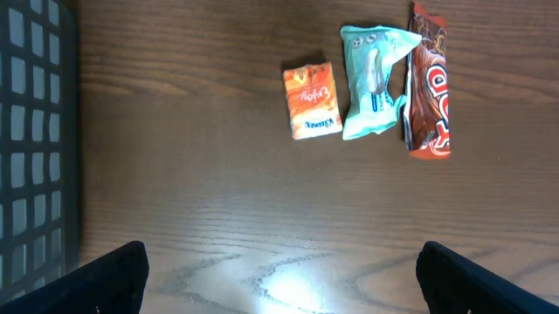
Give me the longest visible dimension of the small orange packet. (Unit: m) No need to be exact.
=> Roughly 0.07 m.
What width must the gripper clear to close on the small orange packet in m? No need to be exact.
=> Roughly 0.05 m.
